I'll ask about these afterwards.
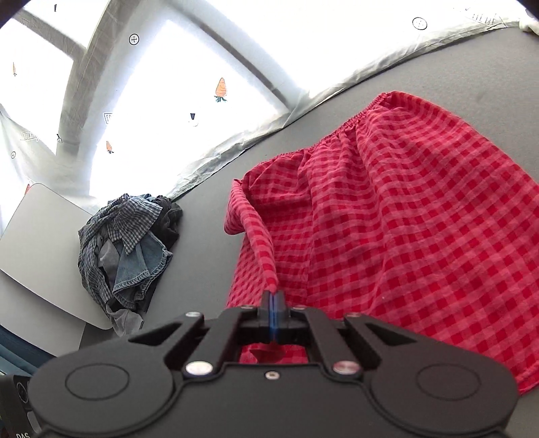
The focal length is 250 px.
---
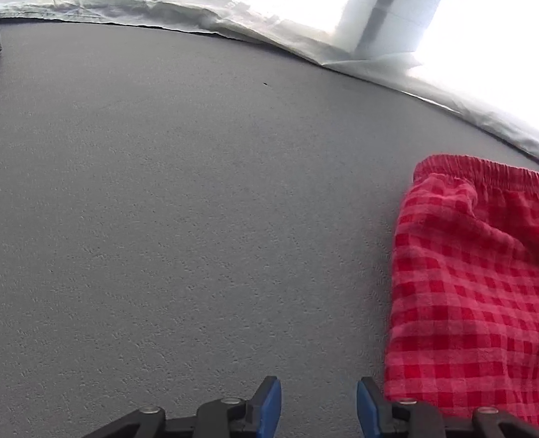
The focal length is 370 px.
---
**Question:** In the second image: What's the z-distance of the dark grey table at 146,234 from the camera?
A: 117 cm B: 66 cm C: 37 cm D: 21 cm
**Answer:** D: 21 cm

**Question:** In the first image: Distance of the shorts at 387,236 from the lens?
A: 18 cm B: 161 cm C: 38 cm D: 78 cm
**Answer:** A: 18 cm

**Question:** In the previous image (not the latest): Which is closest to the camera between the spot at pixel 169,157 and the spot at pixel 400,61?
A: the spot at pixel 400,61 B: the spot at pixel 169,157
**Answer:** A: the spot at pixel 400,61

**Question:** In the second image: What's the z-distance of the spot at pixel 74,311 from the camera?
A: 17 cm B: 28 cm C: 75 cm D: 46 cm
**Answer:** A: 17 cm

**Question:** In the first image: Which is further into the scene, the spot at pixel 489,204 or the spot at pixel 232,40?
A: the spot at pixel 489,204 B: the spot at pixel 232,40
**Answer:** B: the spot at pixel 232,40

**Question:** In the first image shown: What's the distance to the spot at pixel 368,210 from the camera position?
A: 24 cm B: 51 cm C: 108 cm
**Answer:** A: 24 cm

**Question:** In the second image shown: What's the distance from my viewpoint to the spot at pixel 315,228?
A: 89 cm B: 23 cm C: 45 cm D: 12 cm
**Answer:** B: 23 cm

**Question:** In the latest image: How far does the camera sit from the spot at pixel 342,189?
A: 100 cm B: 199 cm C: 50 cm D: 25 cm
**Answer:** D: 25 cm

